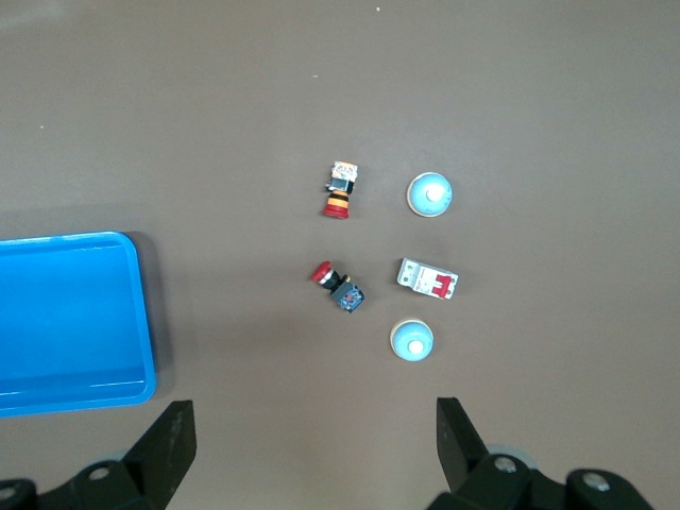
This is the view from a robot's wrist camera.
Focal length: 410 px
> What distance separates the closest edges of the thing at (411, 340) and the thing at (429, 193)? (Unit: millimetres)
157 mm
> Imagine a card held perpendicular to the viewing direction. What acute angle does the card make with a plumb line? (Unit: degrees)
83°
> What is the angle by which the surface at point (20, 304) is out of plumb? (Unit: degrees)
89°
